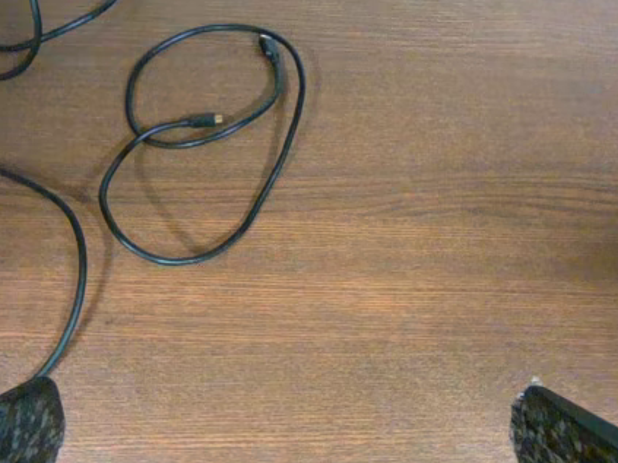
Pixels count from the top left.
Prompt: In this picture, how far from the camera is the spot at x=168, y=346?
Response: 33.7 cm

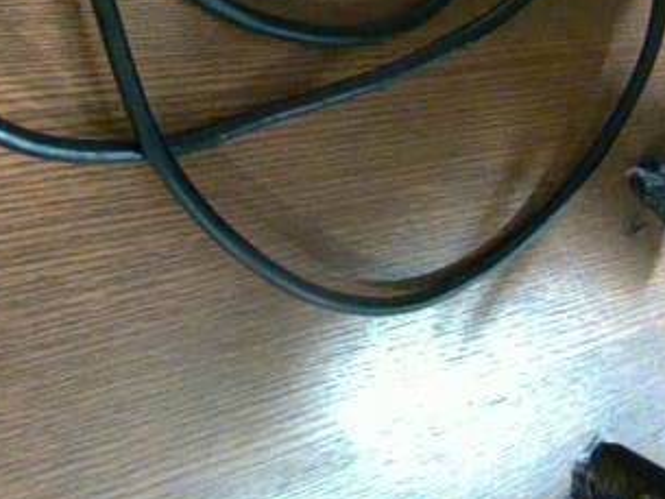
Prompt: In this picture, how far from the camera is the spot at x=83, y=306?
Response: 17.4 cm

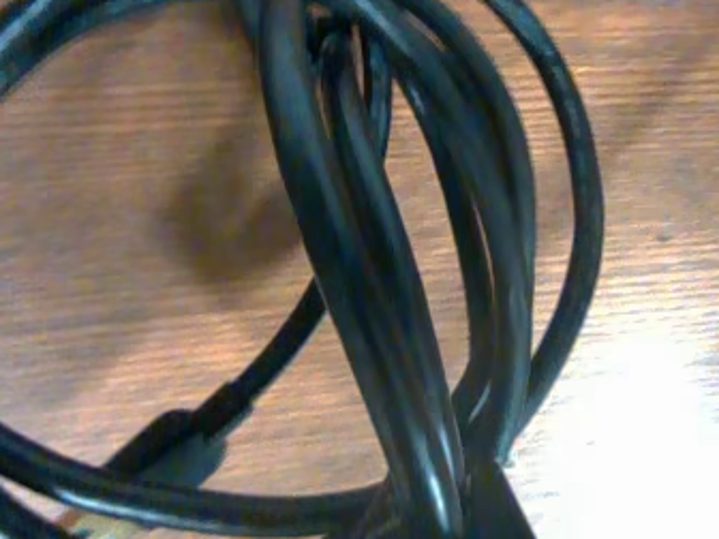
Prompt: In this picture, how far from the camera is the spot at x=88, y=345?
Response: 17.1 cm

